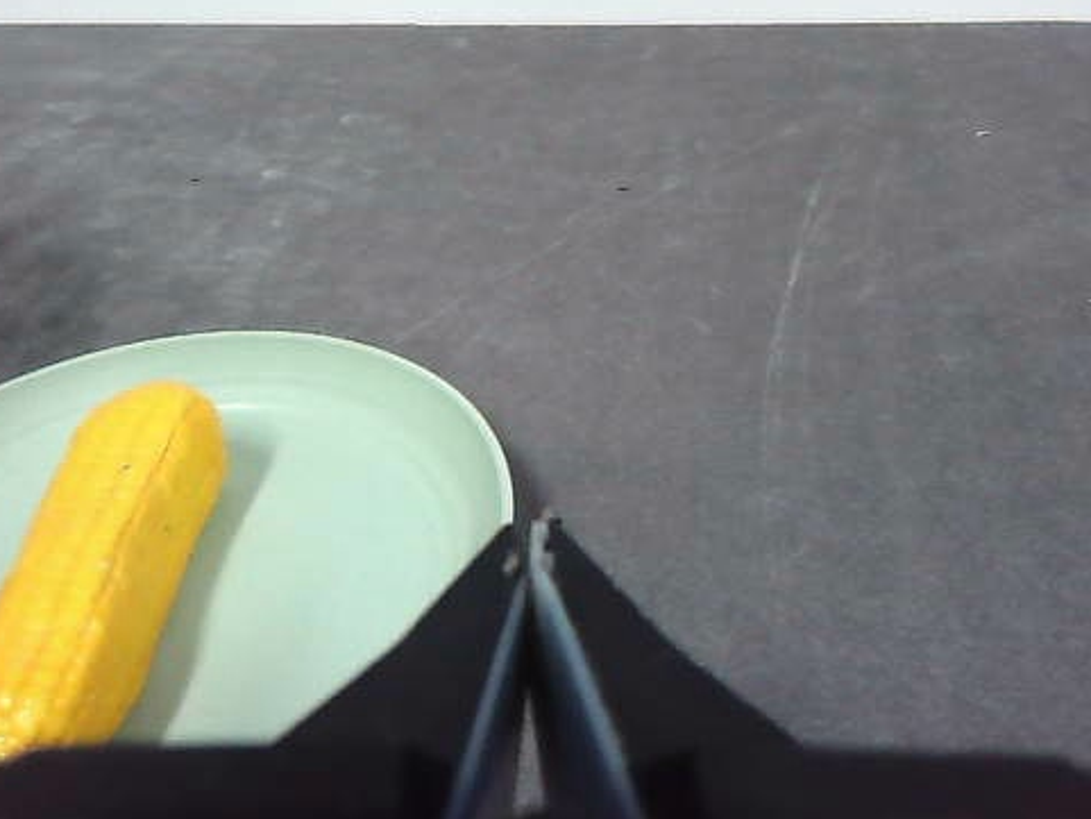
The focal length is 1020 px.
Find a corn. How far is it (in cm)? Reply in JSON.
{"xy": [55, 672], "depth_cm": 22.7}
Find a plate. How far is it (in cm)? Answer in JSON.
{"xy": [368, 484], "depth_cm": 32.2}
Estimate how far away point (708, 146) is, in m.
0.553
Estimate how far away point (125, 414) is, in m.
0.300
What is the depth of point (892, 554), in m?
0.295
